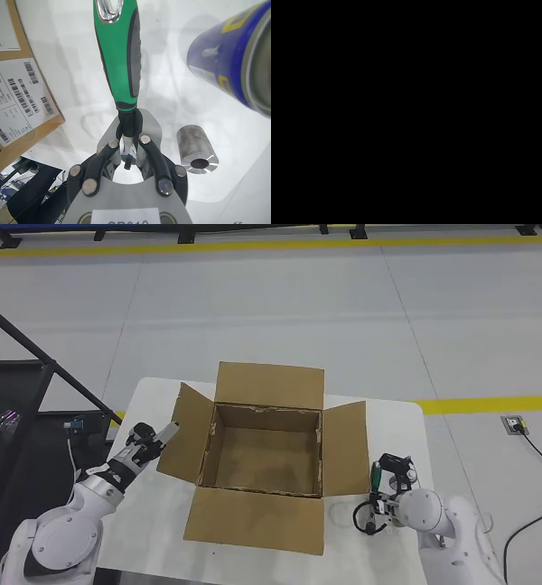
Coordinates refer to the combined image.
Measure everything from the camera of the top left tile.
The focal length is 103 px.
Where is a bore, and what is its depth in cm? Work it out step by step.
Location: (195, 148)
Edge pixels: (180, 157), (210, 142)
Size in pixels = sqrt((210 - 180)^2 + (157 - 142)^2) = 34 px
Physical size ≈ 3.9 cm
Distance = focal length * physical size / size in pixels = 103 * 3.9 / 34 = 11.8 cm
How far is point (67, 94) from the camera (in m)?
0.18
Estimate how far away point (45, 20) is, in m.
0.12
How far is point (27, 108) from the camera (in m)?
0.15
